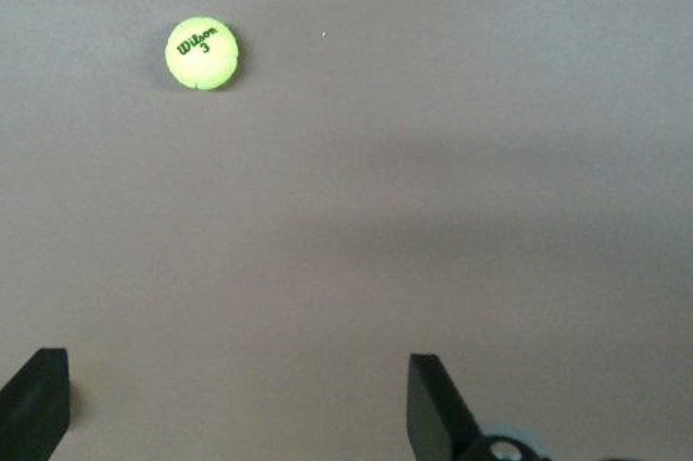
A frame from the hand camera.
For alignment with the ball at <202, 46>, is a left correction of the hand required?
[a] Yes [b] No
a
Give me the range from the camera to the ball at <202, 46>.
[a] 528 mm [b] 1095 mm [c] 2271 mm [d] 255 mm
a
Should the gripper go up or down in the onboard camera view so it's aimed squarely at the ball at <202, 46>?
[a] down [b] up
b
